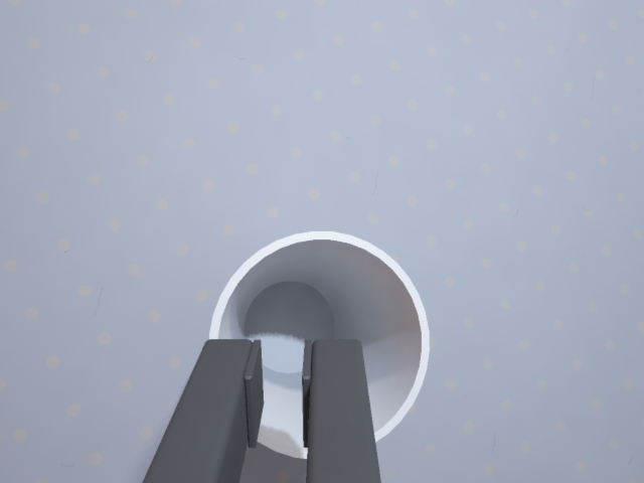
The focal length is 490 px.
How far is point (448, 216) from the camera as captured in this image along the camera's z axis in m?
0.301

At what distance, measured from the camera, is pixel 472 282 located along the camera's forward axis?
299 millimetres

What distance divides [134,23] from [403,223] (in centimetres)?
19.2

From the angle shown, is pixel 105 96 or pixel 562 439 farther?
pixel 562 439

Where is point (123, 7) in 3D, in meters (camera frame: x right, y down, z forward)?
(-0.112, -0.132, 0.278)

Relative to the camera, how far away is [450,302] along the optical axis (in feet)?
0.967

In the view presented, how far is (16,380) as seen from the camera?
247mm

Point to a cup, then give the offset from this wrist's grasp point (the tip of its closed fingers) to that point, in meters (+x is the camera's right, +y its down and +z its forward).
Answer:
(326,306), offset (0.012, 0.004, 0.154)

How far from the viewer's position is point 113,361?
10.10 inches

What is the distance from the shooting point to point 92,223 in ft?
0.860

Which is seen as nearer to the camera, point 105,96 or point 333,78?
point 105,96

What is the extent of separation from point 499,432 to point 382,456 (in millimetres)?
73

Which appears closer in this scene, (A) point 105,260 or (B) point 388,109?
(A) point 105,260

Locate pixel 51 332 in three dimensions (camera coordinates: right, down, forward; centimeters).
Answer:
(-13.9, 4.7, 25.3)

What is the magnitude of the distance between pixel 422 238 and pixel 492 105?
0.329 ft

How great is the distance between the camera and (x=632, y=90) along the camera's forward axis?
1.103 ft

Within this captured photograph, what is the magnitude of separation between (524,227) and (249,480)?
220 mm

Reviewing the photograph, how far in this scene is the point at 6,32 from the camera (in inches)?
10.42
